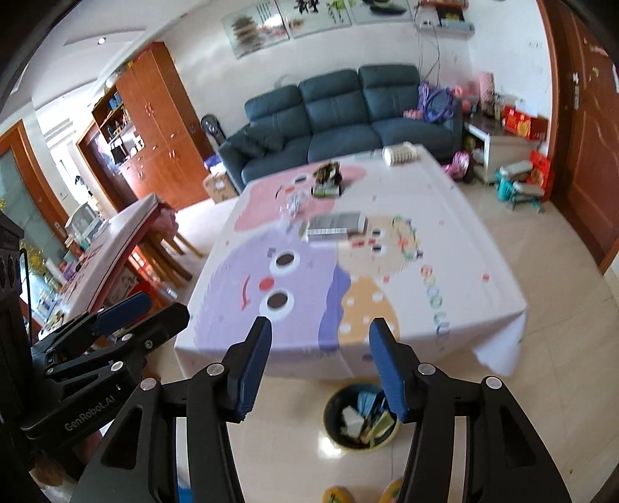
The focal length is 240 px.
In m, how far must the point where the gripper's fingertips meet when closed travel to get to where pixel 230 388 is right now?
0.067

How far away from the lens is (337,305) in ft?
1.345

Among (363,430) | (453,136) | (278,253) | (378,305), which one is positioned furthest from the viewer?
(453,136)

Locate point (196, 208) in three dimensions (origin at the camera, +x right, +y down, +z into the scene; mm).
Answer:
(-1610, -736, 2777)

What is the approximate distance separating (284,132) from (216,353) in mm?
2384

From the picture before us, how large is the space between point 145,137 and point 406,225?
3.617m

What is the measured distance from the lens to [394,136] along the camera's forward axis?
168.1 centimetres

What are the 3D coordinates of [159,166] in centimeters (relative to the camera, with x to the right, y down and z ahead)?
(-230.1, -140.4, 265.2)

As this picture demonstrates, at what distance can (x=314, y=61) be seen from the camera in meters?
1.957

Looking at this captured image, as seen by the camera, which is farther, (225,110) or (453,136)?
(225,110)

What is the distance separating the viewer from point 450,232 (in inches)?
18.31

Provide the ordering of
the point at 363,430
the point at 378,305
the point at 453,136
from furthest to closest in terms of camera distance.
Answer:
the point at 453,136, the point at 363,430, the point at 378,305

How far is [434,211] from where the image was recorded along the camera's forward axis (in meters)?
0.522

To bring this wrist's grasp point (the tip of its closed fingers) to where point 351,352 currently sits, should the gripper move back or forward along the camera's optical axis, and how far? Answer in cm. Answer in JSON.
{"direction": "forward", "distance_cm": 24.8}

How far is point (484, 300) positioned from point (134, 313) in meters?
0.474

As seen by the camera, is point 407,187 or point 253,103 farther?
point 253,103

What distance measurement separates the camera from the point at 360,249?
48.9cm

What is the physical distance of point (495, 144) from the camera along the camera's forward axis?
1342 mm

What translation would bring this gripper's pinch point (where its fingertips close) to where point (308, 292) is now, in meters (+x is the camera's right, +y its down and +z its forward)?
(-0.020, 0.016, 0.314)

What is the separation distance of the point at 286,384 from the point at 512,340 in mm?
979

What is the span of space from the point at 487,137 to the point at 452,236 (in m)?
1.635

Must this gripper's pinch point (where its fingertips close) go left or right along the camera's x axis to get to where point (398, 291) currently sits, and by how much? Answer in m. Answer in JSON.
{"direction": "right", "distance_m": 0.139}

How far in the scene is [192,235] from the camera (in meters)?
2.215

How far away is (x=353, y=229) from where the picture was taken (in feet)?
1.686

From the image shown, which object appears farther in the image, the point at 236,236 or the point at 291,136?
the point at 291,136

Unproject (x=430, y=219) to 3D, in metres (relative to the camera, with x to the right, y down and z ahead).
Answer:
(0.258, -0.103, 0.503)

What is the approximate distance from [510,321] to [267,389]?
1049 millimetres
